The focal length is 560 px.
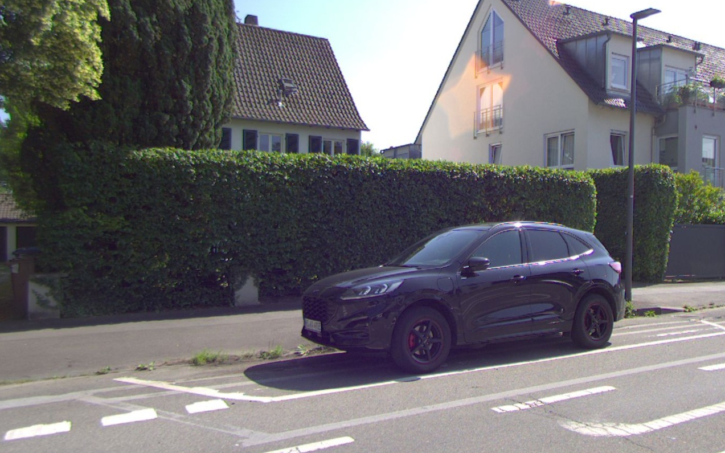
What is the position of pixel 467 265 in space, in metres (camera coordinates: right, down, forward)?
(1.22, 0.44, 6.40)

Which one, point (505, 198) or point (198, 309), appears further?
point (505, 198)

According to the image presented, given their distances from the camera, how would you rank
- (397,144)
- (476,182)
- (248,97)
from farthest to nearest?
(397,144), (248,97), (476,182)

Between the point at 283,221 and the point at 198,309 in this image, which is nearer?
the point at 198,309

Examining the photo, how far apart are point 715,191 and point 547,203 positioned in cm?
1384

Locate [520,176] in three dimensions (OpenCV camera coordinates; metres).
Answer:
(3.68, -1.12, 12.82)

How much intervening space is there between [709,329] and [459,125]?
21373 mm

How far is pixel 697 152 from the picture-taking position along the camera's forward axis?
71.8 ft

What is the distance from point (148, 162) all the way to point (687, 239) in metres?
15.0

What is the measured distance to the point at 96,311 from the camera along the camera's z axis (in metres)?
9.34

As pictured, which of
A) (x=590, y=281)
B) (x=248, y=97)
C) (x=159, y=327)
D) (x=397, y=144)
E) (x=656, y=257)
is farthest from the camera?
(x=397, y=144)

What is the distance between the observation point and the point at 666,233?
15.6 meters

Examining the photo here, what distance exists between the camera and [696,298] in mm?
12035

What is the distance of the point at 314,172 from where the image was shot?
427 inches

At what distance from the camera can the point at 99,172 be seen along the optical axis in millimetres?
8988

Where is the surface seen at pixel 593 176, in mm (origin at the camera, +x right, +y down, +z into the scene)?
(7058, -1473, 16656)

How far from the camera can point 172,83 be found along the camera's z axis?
31.2ft

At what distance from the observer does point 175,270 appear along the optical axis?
9905mm

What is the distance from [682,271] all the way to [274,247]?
12.9 m

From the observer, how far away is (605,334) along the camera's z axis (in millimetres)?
7711

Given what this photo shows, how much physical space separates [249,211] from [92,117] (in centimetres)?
291

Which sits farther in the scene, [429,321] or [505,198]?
[505,198]

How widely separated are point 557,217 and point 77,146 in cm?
1034
